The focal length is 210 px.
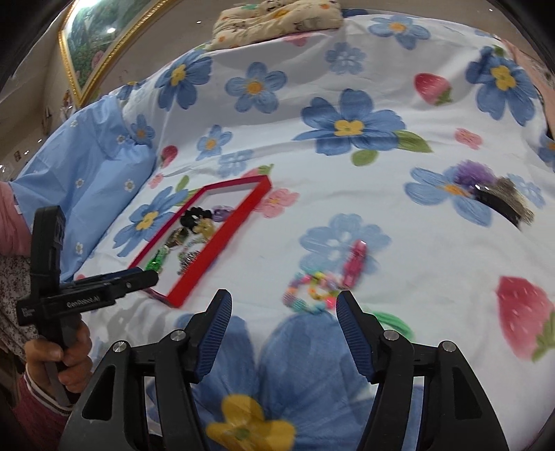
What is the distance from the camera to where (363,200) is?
0.292m

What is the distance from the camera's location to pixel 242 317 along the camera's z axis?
0.214 m

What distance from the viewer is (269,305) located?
0.716 ft

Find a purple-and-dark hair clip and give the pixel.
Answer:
(493, 191)

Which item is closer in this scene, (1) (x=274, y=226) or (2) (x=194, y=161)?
(1) (x=274, y=226)

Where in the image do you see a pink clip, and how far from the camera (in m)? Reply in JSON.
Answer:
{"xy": [354, 264], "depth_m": 0.222}

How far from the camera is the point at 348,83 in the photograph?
449mm

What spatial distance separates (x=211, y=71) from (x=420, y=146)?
0.621 metres

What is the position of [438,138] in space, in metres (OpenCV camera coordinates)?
(0.352, -0.224, 0.347)

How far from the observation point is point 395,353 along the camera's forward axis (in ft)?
0.203

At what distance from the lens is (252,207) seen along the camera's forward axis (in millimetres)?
370

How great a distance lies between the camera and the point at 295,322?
0.604ft

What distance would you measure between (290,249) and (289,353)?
139mm

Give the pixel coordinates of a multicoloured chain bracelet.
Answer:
(310,290)

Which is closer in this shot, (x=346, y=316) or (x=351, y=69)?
(x=346, y=316)

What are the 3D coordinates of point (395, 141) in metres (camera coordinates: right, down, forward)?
(0.244, -0.207, 0.380)

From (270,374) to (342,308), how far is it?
10.0 cm

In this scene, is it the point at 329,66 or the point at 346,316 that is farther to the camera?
the point at 329,66

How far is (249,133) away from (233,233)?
38.9 cm

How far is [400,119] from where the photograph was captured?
1.358ft
